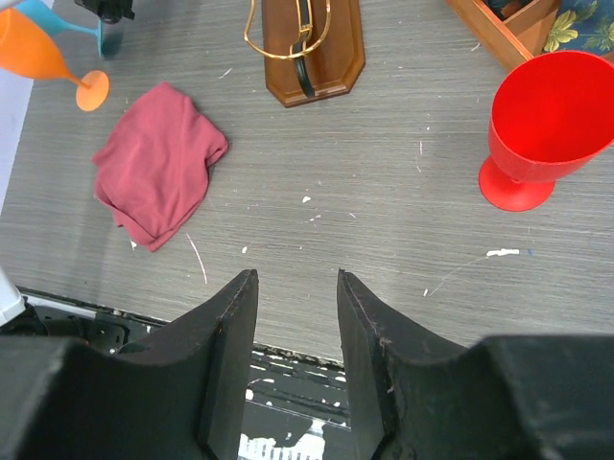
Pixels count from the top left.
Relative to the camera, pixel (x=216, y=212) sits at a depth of 52.7 centimetres.
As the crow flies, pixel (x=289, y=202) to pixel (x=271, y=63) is 19.8 centimetres.
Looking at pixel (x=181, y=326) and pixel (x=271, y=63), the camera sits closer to pixel (x=181, y=326).
